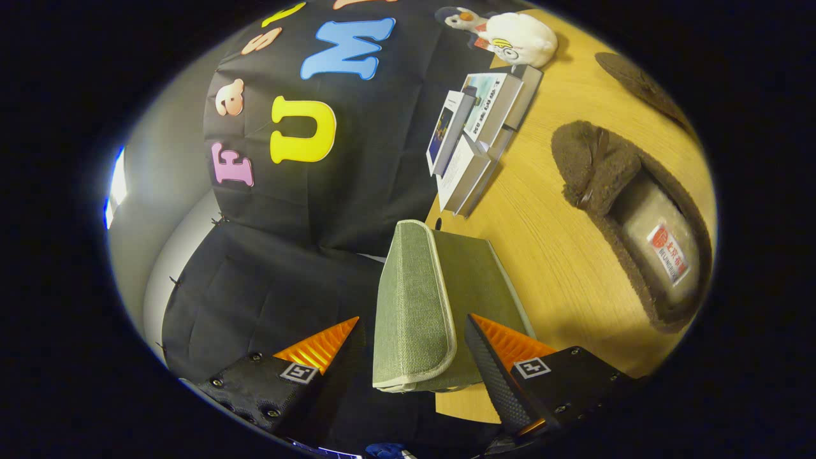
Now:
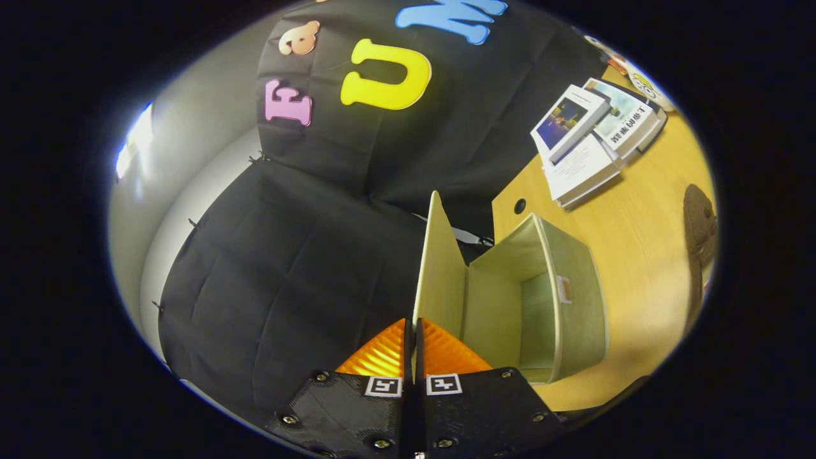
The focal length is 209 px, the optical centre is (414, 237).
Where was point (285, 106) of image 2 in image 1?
[231, 169]
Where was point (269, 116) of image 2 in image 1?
[219, 179]
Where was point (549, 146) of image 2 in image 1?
[433, 161]
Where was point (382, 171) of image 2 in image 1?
[321, 218]
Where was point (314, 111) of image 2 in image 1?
[254, 172]
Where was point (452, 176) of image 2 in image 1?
[381, 212]
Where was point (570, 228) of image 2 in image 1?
[470, 233]
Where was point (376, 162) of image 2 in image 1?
[314, 211]
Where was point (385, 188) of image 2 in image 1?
[328, 233]
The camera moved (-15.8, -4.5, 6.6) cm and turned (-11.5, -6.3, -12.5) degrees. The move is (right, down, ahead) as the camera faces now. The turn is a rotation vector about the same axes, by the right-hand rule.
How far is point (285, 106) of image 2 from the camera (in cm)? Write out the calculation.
Same point in image 1: (231, 169)
Lens distortion: too large to triangulate
Depth by eye ~ 66.4 cm
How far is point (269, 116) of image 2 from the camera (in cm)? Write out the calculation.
Same point in image 1: (219, 179)
Lens distortion: too large to triangulate
Depth by eye ~ 71.9 cm
